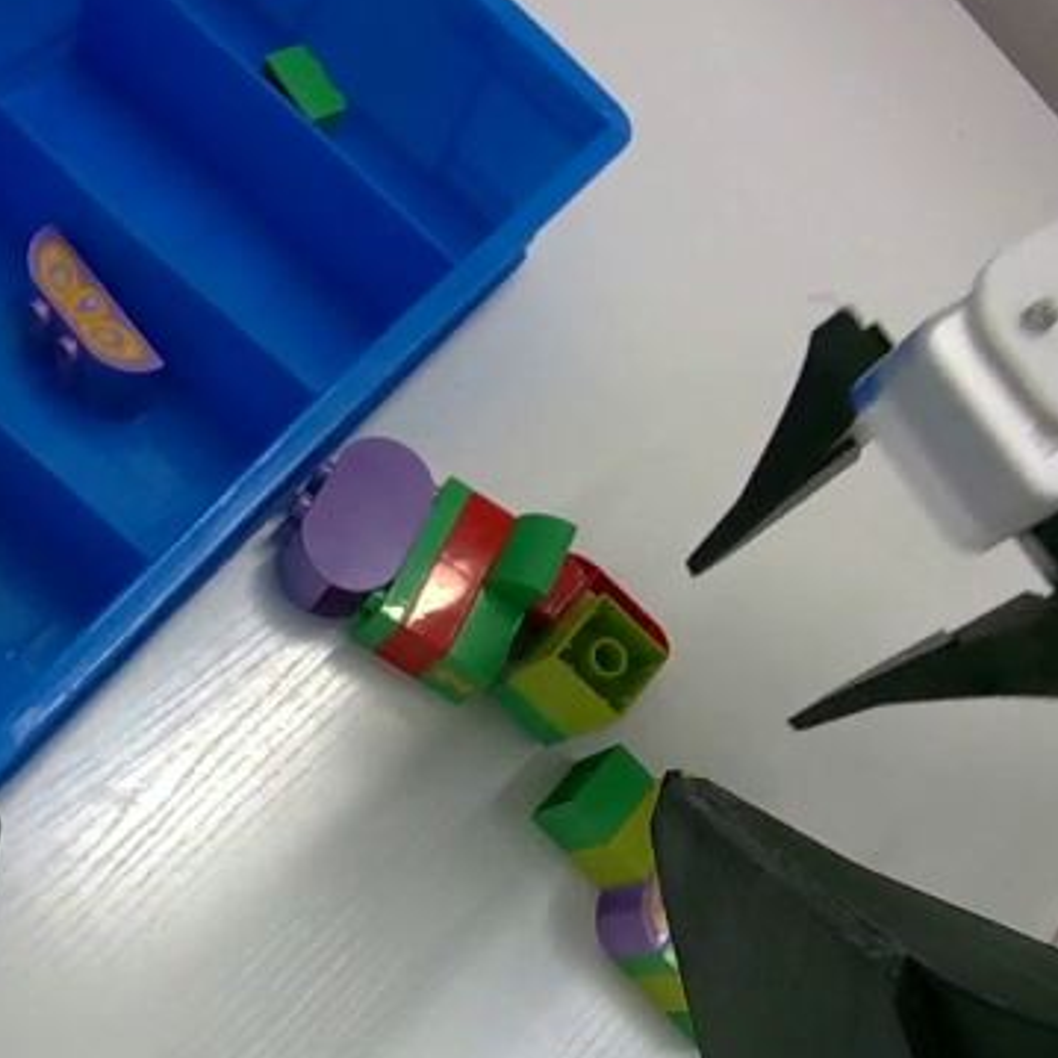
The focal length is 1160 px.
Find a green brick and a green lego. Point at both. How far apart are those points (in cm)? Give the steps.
Green brick: at (540, 543), depth ~ 41.2 cm
Green lego: at (296, 72), depth ~ 45.2 cm
Difference in the image plane ~ 21.0 cm
Depth difference = 45.2 - 41.2 = 4.0 cm
Straight-line distance = sqrt(difference in the image plane**2 + depth difference**2) = sqrt(21.0**2 + 4.0**2) = 21.4 cm
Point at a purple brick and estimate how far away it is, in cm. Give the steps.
Location: (355, 520)
Edge pixels: (301, 604), (406, 447)
Span in the image = sqrt((406 - 301)**2 + (604 - 447)**2) = 189 px
True span ~ 6.9 cm
Distance from the camera = focal length * true span / span in the image = 1160 * 6.9 / 189 = 42.3 cm
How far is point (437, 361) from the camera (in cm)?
47.3
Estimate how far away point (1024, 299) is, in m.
0.203
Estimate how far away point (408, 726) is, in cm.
42.1
